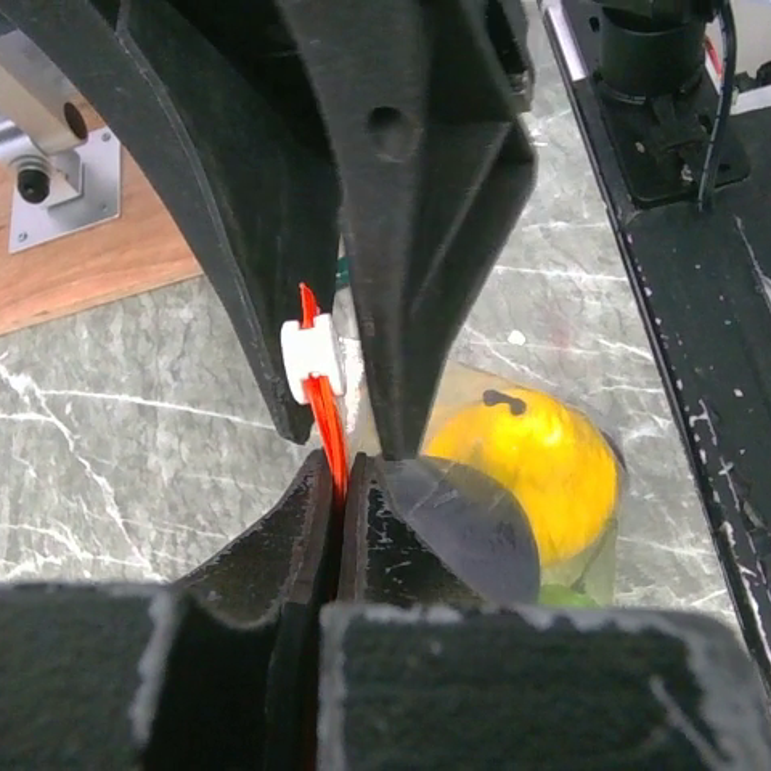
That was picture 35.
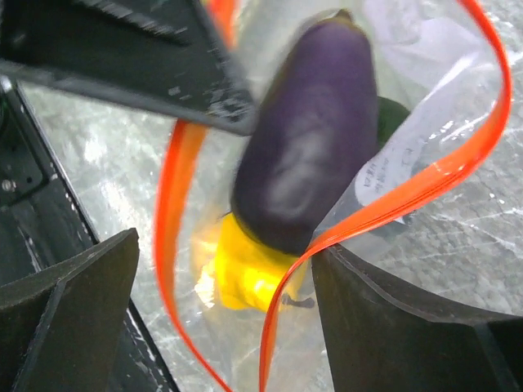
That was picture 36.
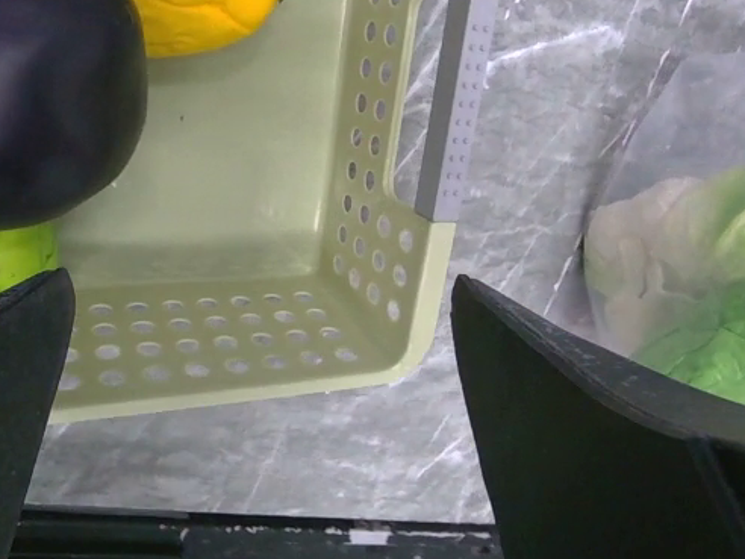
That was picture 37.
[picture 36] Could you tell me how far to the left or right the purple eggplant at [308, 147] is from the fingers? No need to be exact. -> Right 4 cm
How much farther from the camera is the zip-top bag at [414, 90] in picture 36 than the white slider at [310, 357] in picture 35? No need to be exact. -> 21 cm
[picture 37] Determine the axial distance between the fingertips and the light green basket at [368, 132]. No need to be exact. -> 12 cm
